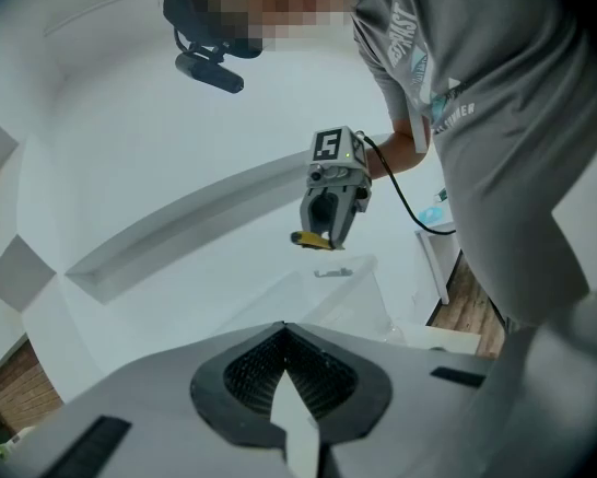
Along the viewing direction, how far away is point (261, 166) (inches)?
23.1 in or so.
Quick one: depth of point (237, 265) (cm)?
Approximately 64.3 cm.
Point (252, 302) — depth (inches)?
About 25.2 in from the camera.
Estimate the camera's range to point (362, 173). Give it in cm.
23.3 cm.
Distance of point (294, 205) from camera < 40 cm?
no
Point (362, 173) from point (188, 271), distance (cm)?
roughly 66.8 cm
